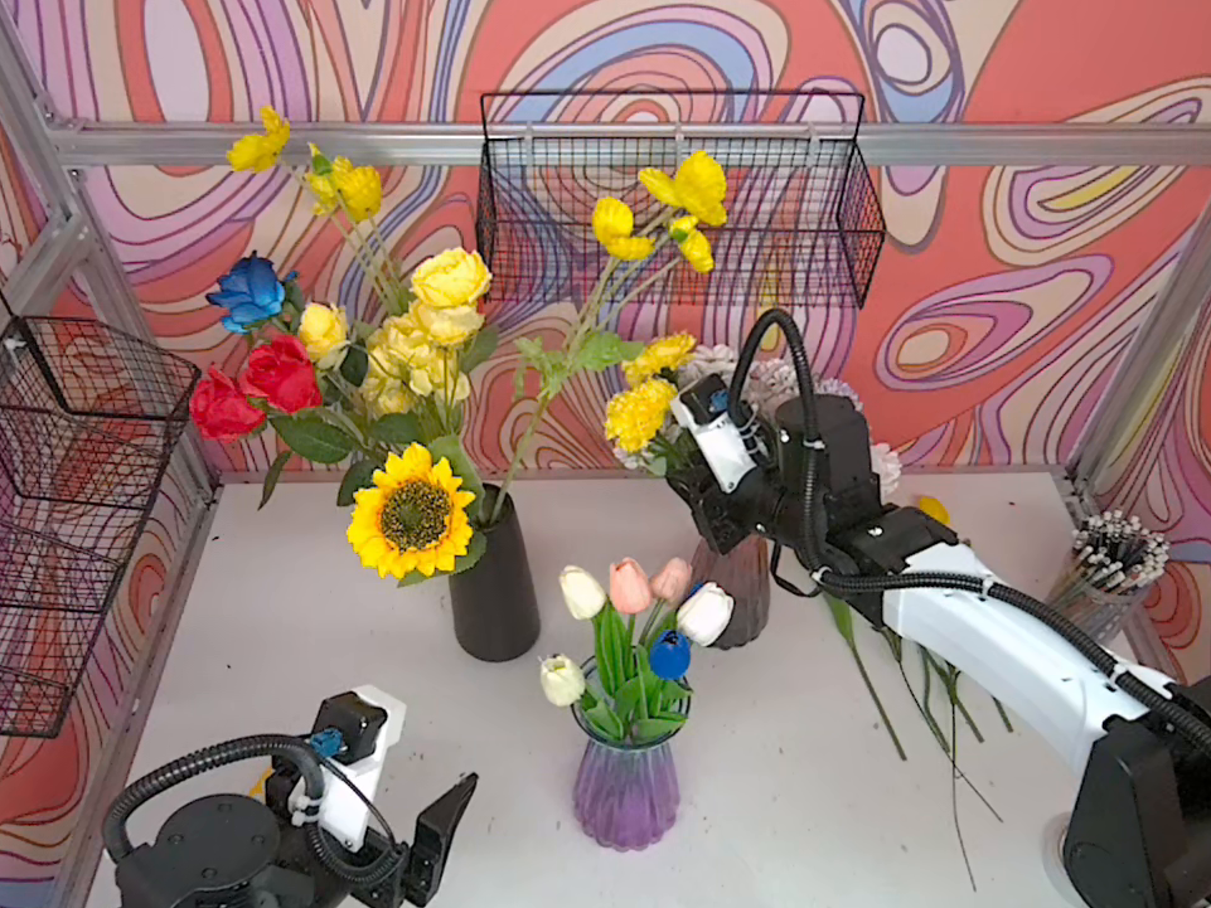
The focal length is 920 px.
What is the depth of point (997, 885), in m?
0.880
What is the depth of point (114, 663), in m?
1.054
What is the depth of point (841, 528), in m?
0.686
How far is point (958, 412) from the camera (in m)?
1.204
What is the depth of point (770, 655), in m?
1.058
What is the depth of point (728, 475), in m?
0.771
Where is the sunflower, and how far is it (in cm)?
(408, 523), 66.7 cm
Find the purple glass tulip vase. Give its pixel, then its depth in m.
(624, 801), 0.965 m
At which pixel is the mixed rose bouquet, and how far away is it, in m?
(310, 388), 0.695 m
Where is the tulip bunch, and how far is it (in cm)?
(644, 626), 77.9 cm
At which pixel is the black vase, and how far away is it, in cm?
(489, 621), 103.2 cm
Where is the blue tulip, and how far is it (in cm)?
(673, 651), 67.8 cm
